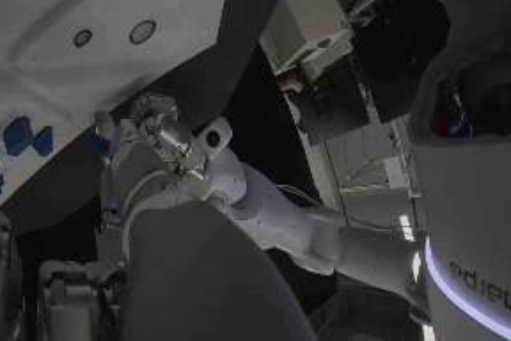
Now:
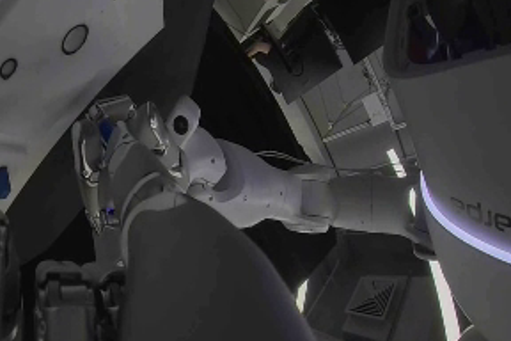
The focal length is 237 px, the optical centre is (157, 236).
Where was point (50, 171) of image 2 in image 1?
[84, 146]
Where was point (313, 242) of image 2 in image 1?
[314, 287]
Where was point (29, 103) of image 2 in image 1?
[88, 76]
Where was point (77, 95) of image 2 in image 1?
[128, 82]
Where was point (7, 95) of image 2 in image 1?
[74, 62]
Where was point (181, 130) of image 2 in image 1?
[213, 143]
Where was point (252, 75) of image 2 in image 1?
[282, 110]
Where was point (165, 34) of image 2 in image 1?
[213, 52]
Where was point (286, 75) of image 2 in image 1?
[314, 118]
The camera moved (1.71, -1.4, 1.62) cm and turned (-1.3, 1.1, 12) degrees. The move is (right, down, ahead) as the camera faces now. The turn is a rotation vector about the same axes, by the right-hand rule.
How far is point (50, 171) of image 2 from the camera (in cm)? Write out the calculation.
In image 1: (84, 146)
Lens distortion: too large to triangulate
Estimated depth ≈ 30.9 cm
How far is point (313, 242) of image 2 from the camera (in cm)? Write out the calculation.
In image 1: (314, 287)
Lens distortion: too large to triangulate
Estimated depth ≈ 152.1 cm
